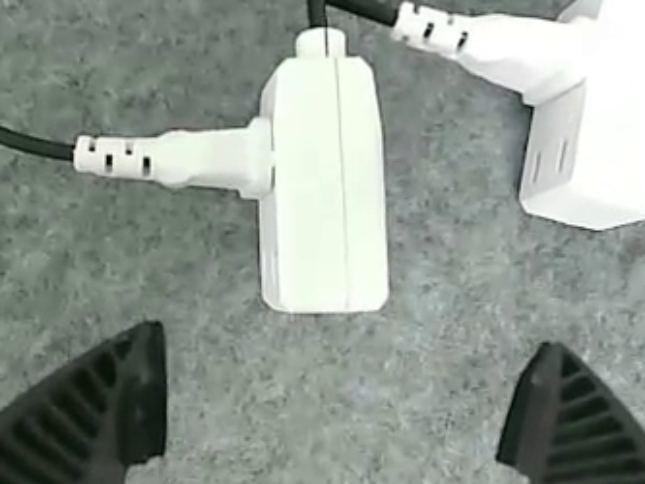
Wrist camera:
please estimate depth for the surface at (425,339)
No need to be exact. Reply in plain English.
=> From where the picture was taken, the surface at (425,339) is about 20 centimeters away.
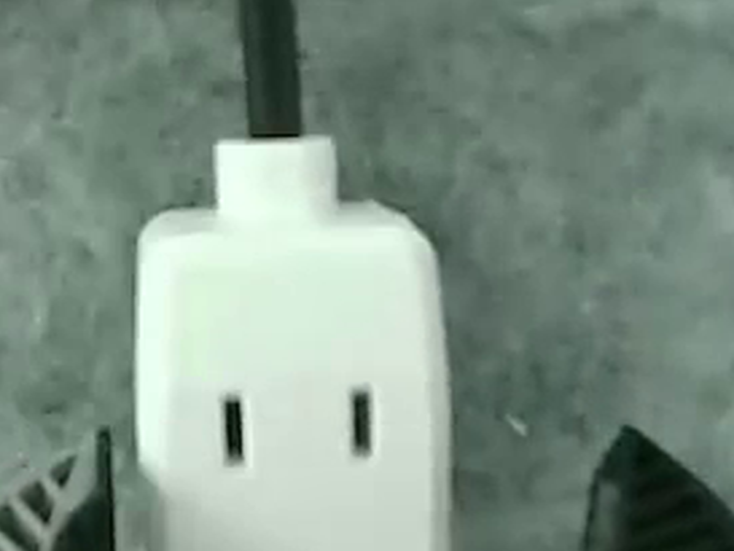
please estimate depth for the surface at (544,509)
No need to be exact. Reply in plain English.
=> From where the picture was taken, the surface at (544,509) is about 16 centimeters away.
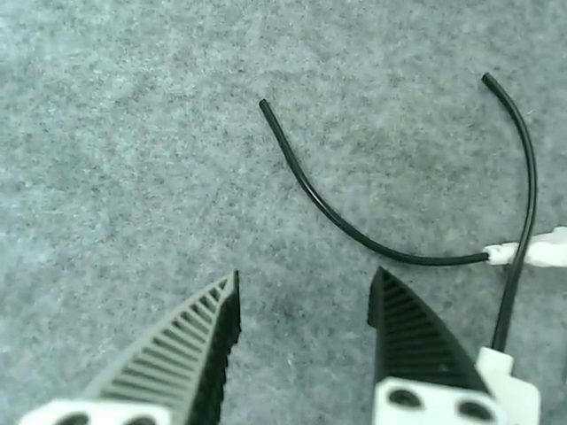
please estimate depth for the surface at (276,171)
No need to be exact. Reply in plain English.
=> From where the picture was taken, the surface at (276,171) is about 20 centimeters away.
